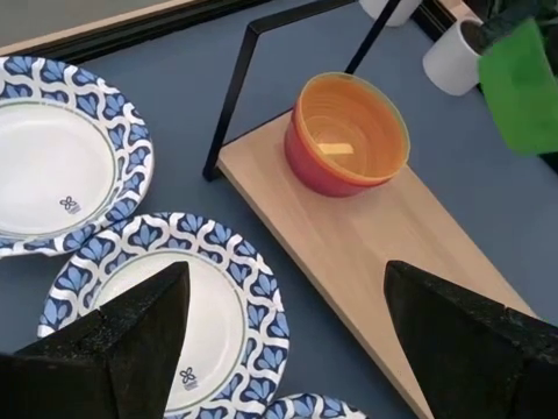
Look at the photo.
Prompt: What's the distance to the point at (159, 302) from the camera position? [centimetres] Roughly is fine.
Response: 8 cm.

Prompt: Farther one, the point at (185, 349) or the point at (445, 104)?
Response: The point at (445, 104).

Prompt: Which has the larger depth value, the point at (292, 162) or the point at (435, 45)?
Response: The point at (435, 45).

Prompt: Which is nearer in depth, the point at (302, 221) or the point at (49, 241)?
Response: The point at (49, 241).

Prompt: Straight-line distance, the point at (435, 45) to the point at (49, 241)? [centimetres] Roughly is fine.
Response: 63 cm.

Prompt: What's the spatial distance between the point at (292, 162) and the point at (185, 349)? [centimetres] Roughly is fine.
Response: 20 cm.

